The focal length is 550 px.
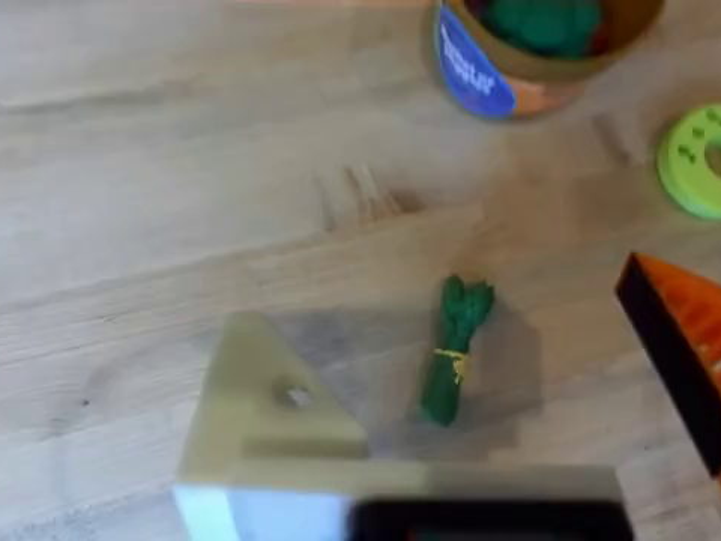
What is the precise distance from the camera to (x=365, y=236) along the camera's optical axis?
40.6 centimetres

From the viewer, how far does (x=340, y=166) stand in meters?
0.42

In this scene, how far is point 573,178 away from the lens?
433mm

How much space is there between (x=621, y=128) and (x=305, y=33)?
0.888ft

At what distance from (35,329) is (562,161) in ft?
1.33

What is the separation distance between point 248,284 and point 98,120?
17.2 centimetres

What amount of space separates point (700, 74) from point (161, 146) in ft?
1.49

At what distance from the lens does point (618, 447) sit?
0.38 meters

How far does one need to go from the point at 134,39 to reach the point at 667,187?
43.7 centimetres

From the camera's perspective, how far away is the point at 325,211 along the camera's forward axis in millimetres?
409

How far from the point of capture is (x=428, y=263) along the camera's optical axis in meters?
0.41

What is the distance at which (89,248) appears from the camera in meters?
0.38

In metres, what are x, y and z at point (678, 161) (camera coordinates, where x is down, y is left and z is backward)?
(-0.084, -0.244, -0.419)

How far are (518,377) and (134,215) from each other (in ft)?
0.98

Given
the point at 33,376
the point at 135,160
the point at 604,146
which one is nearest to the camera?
the point at 33,376

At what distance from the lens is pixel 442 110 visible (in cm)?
44.1

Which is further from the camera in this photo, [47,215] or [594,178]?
[594,178]

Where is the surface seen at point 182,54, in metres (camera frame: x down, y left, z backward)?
(-0.171, 0.141, -0.437)

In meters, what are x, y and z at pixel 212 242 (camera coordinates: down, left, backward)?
(-0.020, 0.106, -0.395)

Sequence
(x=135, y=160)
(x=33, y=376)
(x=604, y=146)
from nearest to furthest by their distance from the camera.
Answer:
(x=33, y=376), (x=135, y=160), (x=604, y=146)

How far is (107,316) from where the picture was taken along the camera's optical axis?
37.4 cm

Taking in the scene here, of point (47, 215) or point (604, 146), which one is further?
point (604, 146)
